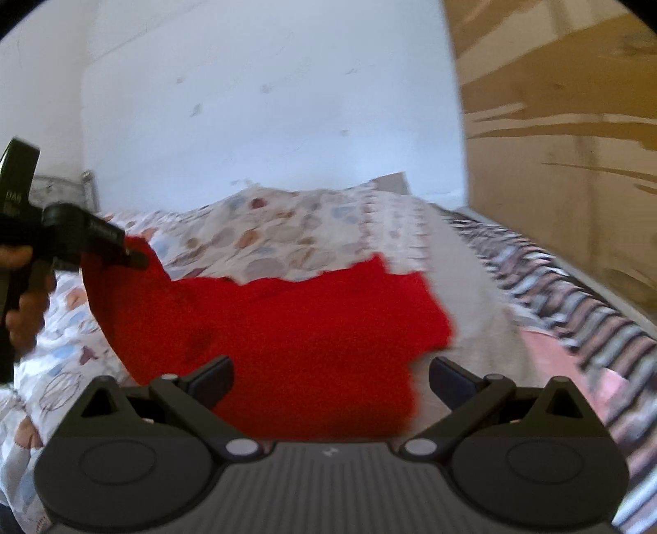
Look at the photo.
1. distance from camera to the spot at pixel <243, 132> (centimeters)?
140 cm
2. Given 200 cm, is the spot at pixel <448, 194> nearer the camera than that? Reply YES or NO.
YES
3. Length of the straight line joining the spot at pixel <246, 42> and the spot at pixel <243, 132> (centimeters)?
53 cm
